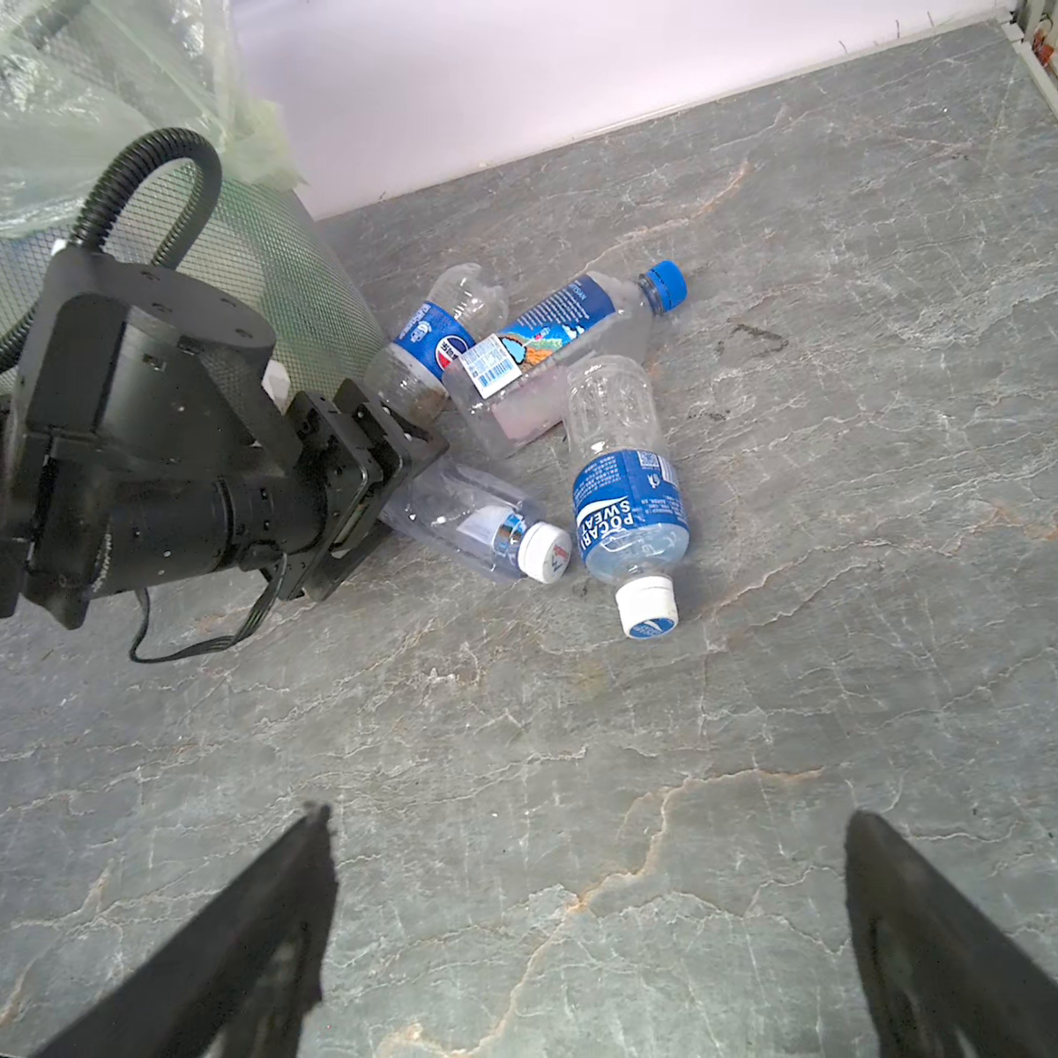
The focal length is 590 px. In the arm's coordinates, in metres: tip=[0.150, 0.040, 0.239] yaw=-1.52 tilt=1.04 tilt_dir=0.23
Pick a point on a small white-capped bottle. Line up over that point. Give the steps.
Small white-capped bottle: pixel (465, 517)
Going straight down, the gripper lands at: (728, 877)
Offset right in the image ~ -0.131 m
Offset up in the image ~ 0.182 m
Image right, in the arm's axes = (cos(yaw), sin(yaw)) = (cos(-1.52), sin(-1.52)) = (0.051, -0.999)
Image up, in the arm's axes = (-sin(yaw), cos(yaw)) = (0.999, 0.051)
Move = offset right * image right + offset up * image up = -0.131 * (0.051, -0.999) + 0.182 * (0.999, 0.051) = (0.175, 0.140) m
New position = tip + move = (0.150, 0.040) + (0.175, 0.140) = (0.325, 0.180) m
Length of the move = sqrt(0.175**2 + 0.140**2) = 0.224 m
Lined up before the move (within 0.02 m)? 0.224 >= 0.02, so no
